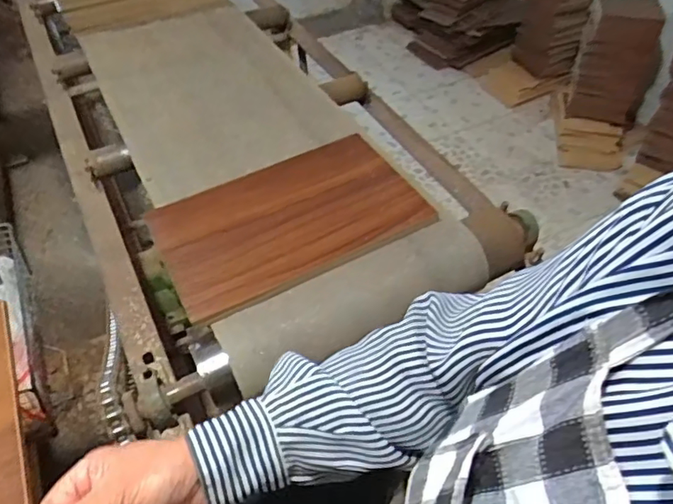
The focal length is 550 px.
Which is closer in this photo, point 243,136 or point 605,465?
point 605,465

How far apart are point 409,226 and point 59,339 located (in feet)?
4.103

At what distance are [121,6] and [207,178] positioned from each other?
2.279 feet

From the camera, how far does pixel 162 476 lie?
0.364 metres

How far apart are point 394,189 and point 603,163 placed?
1695mm

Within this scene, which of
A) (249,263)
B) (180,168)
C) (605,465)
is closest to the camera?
(605,465)

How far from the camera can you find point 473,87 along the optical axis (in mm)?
2722

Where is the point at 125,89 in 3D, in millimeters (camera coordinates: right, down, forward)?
(-447, -345, 1170)

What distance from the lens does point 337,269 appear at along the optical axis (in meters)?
0.788

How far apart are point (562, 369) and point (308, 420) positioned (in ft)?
0.632

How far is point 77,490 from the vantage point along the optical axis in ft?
1.205

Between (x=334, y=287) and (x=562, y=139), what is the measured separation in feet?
5.798

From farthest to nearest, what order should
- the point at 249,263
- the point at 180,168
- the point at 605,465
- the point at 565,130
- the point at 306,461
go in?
the point at 565,130
the point at 180,168
the point at 249,263
the point at 306,461
the point at 605,465

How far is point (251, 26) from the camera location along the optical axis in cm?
145.6

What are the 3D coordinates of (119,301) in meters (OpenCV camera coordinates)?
(-0.348, 0.079, 0.884)

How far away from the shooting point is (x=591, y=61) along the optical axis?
6.164 feet

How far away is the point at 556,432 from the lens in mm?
271

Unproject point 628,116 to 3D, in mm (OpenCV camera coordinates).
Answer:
(1153, -536, 2179)

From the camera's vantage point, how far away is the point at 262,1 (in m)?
1.750

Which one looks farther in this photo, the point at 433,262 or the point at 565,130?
the point at 565,130

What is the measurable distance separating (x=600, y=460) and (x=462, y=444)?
8.6 cm

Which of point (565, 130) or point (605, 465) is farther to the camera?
point (565, 130)

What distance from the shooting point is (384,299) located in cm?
77.4
